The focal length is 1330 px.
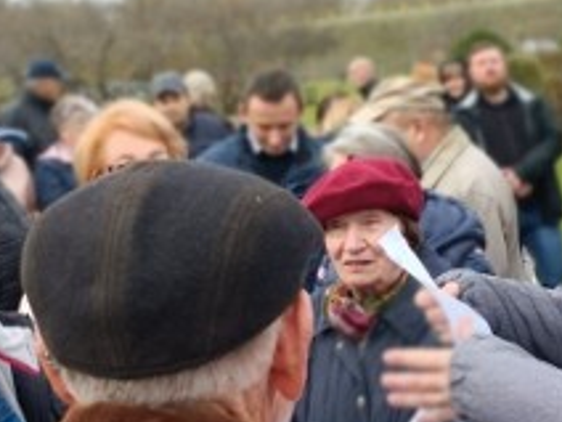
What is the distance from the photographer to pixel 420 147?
6.13m

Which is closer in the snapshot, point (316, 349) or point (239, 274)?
point (239, 274)

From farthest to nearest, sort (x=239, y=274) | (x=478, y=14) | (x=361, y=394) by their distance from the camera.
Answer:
(x=478, y=14) → (x=361, y=394) → (x=239, y=274)

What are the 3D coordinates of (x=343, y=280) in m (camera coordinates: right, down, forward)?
(0.17, 0.19, 3.61)

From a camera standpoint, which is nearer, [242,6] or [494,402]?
[494,402]

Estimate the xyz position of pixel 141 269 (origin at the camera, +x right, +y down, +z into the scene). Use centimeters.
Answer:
(-15, 6, 145)

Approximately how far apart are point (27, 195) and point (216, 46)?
68.1 feet

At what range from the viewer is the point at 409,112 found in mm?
6102

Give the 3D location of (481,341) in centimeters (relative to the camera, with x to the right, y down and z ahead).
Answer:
(36, 23, 238)

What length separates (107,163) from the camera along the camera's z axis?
18.2ft

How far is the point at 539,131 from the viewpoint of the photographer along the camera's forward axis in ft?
28.6

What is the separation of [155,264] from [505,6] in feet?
136

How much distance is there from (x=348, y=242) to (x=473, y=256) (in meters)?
0.82

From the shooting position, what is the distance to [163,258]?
145 cm

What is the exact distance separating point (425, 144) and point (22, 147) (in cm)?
520

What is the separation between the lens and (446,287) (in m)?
2.87

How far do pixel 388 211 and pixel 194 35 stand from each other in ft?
82.5

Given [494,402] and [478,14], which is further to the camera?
[478,14]

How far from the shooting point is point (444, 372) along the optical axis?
7.83ft

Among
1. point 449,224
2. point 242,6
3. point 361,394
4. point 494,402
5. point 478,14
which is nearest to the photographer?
point 494,402

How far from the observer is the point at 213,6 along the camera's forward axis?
2912 cm

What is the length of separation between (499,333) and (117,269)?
157 centimetres

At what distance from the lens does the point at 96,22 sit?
29502mm
